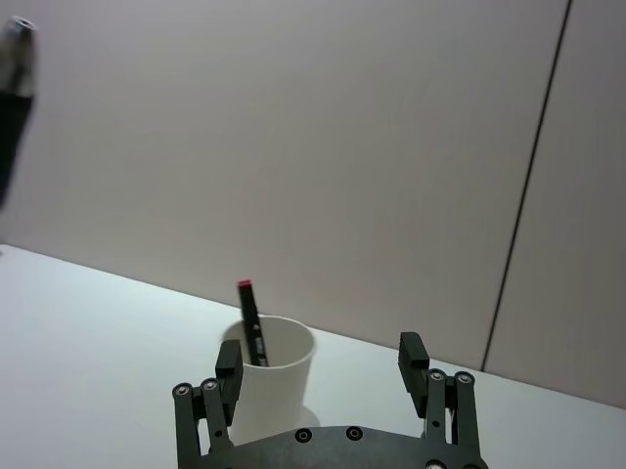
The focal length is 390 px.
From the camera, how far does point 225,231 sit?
0.610m

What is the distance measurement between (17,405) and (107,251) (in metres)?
0.339

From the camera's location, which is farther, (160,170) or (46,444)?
(160,170)

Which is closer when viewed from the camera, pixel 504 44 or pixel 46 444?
pixel 46 444

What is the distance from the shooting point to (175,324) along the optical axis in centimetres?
57.1

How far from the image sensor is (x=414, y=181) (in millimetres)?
486

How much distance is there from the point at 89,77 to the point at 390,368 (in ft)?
2.090

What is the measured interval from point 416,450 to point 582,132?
0.437 m

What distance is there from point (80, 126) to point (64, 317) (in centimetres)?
31.6

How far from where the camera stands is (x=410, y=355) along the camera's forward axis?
149mm

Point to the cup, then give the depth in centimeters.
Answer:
[266,375], 31.3 centimeters

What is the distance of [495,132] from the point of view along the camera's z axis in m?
0.438

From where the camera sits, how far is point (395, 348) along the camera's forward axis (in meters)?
0.551

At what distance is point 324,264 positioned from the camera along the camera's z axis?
1.845ft

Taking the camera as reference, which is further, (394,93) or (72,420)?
(394,93)

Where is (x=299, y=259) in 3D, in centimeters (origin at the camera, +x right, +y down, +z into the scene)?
(-1.6, 3.6, 57.6)

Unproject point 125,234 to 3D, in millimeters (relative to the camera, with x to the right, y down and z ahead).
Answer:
(-326, 0, 677)

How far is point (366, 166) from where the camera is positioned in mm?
503
